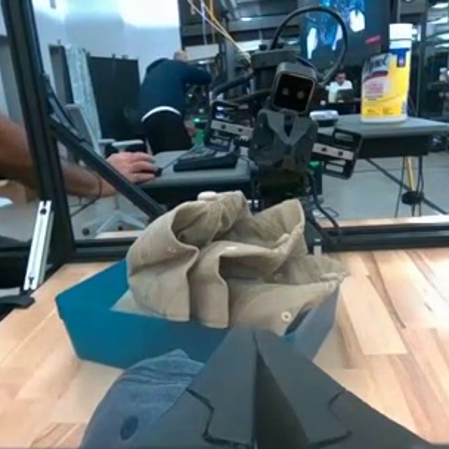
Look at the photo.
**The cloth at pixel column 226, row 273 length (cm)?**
19.7 cm.

